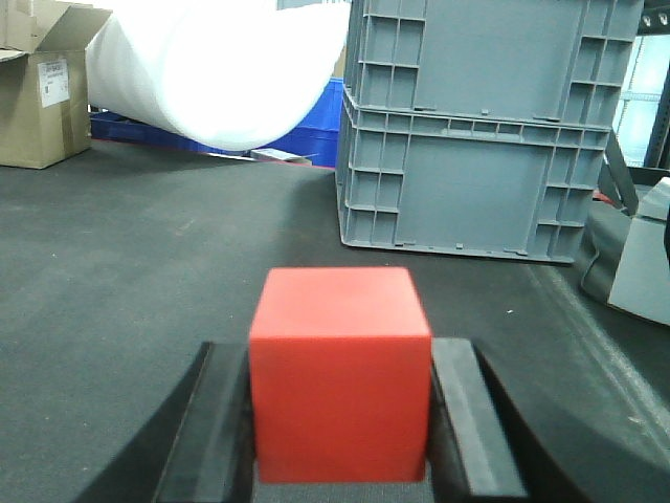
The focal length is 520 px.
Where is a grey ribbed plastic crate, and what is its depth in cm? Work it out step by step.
Location: (482, 136)
Edges: (457, 254), (476, 120)
Apparent size = √((476 - 457)² + (254 - 120)²) = 135 px
Real size ≈ 22.5 cm
Depth = focal length · real size / apparent size = 520 · 22.5 / 135 = 86.7 cm
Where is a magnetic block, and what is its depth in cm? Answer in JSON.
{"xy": [339, 372], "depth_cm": 9.1}
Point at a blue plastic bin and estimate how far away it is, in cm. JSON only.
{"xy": [328, 116], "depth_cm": 169.5}
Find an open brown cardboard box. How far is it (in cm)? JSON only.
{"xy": [37, 100], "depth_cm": 113.2}
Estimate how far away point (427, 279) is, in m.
0.800
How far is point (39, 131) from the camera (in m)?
1.150
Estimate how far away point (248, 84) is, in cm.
131.0
